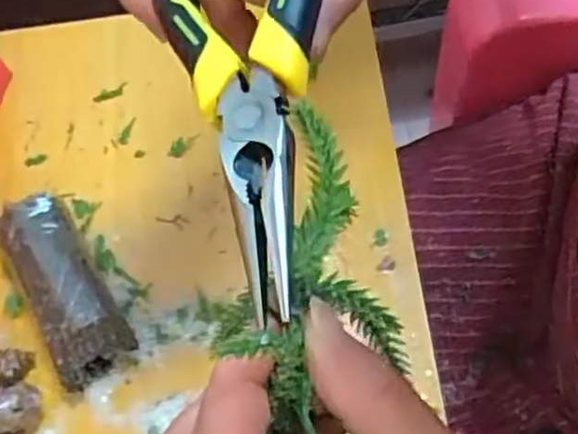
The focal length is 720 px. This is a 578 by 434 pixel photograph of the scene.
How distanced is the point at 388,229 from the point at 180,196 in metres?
0.125

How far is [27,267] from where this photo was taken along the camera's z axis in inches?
16.11

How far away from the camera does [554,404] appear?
16.96 inches

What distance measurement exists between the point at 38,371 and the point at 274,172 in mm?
276

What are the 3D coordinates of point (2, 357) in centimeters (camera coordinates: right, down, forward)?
(-14.5, 7.1, 39.9)

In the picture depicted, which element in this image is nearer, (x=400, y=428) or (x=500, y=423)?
(x=400, y=428)

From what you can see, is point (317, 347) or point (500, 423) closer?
point (317, 347)

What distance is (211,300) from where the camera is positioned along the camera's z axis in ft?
1.356

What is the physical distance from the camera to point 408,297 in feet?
1.295

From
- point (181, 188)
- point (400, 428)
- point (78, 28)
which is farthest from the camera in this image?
point (78, 28)

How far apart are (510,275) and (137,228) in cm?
23.1

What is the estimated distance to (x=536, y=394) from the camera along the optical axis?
441mm

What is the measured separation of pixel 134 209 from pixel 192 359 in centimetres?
9.9

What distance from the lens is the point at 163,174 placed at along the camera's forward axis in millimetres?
450

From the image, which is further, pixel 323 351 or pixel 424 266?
pixel 424 266

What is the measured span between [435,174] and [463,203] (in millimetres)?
31

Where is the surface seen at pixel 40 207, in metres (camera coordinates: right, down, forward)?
(-0.135, -0.006, 0.421)

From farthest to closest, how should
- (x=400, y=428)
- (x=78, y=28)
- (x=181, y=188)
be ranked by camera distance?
(x=78, y=28), (x=181, y=188), (x=400, y=428)

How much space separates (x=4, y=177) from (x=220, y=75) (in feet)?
0.977

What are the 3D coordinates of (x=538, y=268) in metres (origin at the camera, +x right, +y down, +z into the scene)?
(0.159, 0.033, 0.450)

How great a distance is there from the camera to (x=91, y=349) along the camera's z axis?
0.384m

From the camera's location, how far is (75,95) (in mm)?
477

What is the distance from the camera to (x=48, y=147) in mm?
466
